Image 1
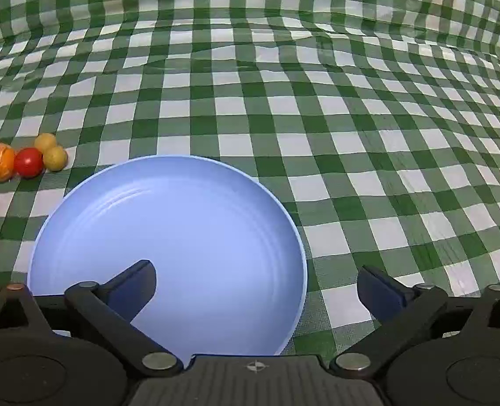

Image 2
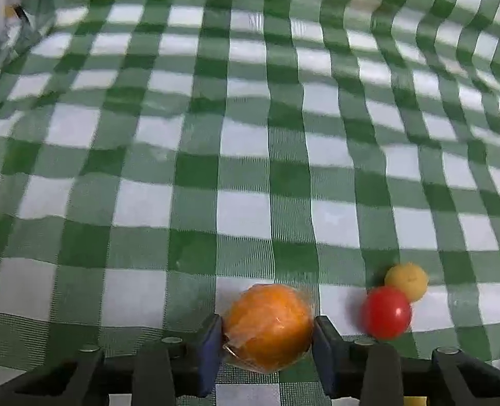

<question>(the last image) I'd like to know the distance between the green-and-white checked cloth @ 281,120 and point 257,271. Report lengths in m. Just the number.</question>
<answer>0.123</answer>
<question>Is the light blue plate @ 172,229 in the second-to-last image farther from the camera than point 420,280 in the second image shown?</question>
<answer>yes</answer>
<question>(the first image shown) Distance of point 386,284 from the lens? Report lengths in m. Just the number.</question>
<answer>0.103</answer>
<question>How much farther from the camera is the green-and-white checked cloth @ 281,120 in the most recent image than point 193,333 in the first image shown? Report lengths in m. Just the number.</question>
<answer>0.077</answer>
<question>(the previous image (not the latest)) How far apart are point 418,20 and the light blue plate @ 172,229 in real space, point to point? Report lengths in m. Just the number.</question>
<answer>0.609</answer>
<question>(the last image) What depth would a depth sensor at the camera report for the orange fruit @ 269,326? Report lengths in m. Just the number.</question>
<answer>0.133</answer>
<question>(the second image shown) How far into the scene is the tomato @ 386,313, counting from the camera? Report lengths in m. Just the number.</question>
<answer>0.195</answer>
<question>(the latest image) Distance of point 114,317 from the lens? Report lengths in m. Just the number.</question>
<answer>0.179</answer>
